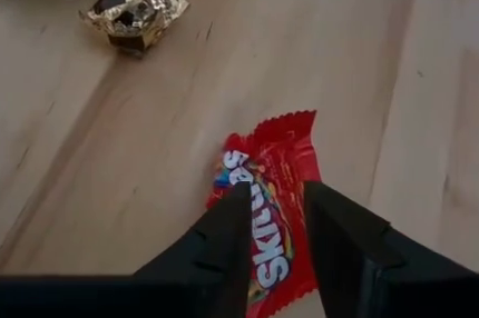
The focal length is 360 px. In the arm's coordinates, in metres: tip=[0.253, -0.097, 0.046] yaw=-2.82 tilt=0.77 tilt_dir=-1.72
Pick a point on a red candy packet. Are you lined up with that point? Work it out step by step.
Red candy packet: at (264, 238)
Where the gripper would land, going straight down: (218, 214)
Gap right in the picture ~ 0.012 m
Gap up in the picture ~ -0.010 m
Picture right, in the arm's axes = (cos(yaw), sin(yaw)) = (cos(-2.82), sin(-2.82)) = (-0.949, -0.316)
Picture up, in the arm's axes = (-sin(yaw), cos(yaw)) = (0.316, -0.949)
Move = gap right * picture right + gap up * picture up = 0.012 * (-0.949, -0.316) + (-0.010) * (0.316, -0.949) = (-0.015, 0.006) m
Target = tip + move = (0.253, -0.097) + (-0.015, 0.006) = (0.238, -0.091) m
Length of the move = sqrt((-0.015)**2 + 0.006**2) = 0.016 m
Lined up (within 0.02 m)? 0.016 < 0.02, so yes
